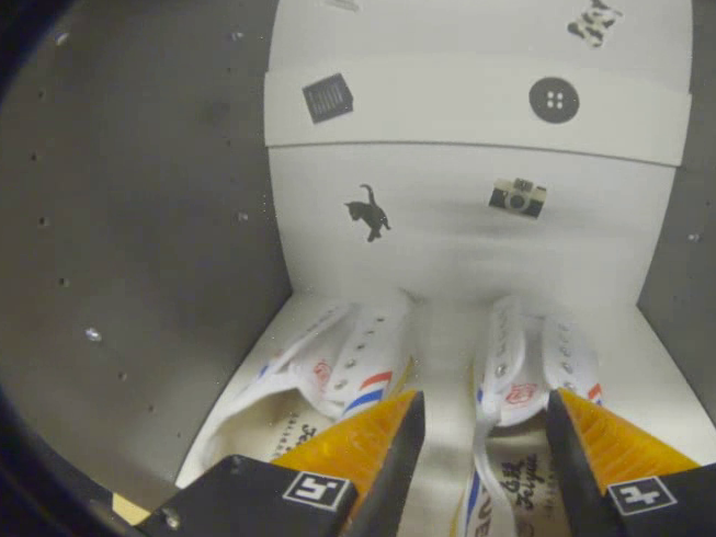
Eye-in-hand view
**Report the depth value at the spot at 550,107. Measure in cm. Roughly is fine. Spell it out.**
Twenty centimetres

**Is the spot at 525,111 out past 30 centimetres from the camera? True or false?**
False

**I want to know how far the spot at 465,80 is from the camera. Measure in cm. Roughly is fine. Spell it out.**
Twenty-one centimetres

